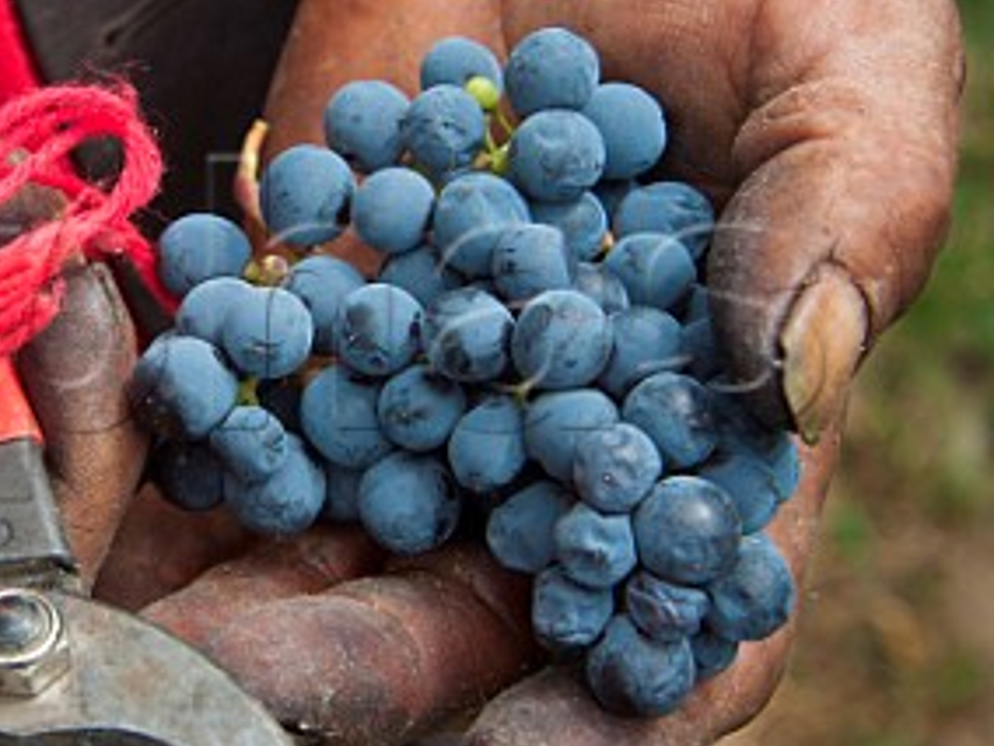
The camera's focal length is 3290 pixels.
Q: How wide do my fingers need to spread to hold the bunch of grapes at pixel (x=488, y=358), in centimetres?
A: Looks like 8.2cm.
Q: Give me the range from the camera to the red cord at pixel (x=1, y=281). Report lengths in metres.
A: Somewhere near 0.477m.
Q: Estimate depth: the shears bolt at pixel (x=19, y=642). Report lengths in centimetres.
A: It's roughly 44.5cm from the lens.
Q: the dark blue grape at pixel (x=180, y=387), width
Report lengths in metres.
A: Somewhere near 0.015m.
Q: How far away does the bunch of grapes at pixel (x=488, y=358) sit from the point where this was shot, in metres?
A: Around 0.472m.
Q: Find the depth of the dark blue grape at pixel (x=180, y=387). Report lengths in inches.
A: It's roughly 18.9in from the lens.
